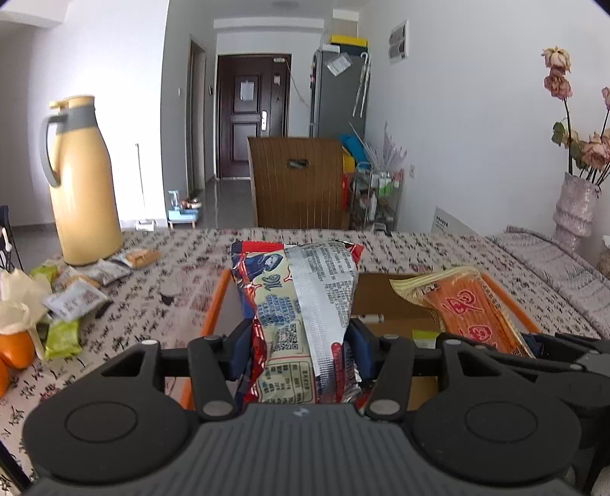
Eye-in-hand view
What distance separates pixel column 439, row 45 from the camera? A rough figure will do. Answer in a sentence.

In this image, the depth of pixel column 439, row 45 is roughly 123 centimetres.

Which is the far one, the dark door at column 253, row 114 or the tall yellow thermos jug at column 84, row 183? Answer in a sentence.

Between the dark door at column 253, row 114 and the tall yellow thermos jug at column 84, row 183, the greater distance from the camera belongs to the dark door.

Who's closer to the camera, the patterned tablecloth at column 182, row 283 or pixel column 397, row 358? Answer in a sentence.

For the patterned tablecloth at column 182, row 283 versus pixel column 397, row 358, closer to the camera is pixel column 397, row 358.

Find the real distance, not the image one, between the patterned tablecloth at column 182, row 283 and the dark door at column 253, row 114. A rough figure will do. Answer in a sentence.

The estimated distance from the dark door at column 253, row 114 to the patterned tablecloth at column 182, row 283 is 435 centimetres.

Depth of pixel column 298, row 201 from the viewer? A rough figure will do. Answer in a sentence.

Relative to the camera, pixel column 298, row 201 sits at a depth of 110 centimetres.

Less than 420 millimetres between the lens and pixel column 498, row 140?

No.

